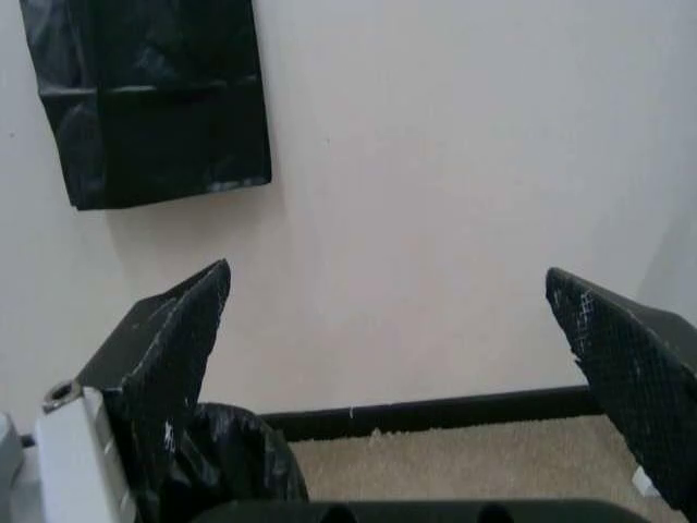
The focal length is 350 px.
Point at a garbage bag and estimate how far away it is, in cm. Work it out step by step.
Position in the image: (150, 93)
Opposite edges: (45, 107), (260, 79)
Size in pixels = sqrt((260 - 45)^2 + (107 - 79)^2) = 217 px
Actual size ≈ 29.8 cm
Depth = focal length * actual size / size in pixels = 350 * 29.8 / 217 = 48.1 cm
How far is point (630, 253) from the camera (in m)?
0.598
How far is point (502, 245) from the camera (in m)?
0.598
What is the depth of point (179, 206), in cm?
58.9
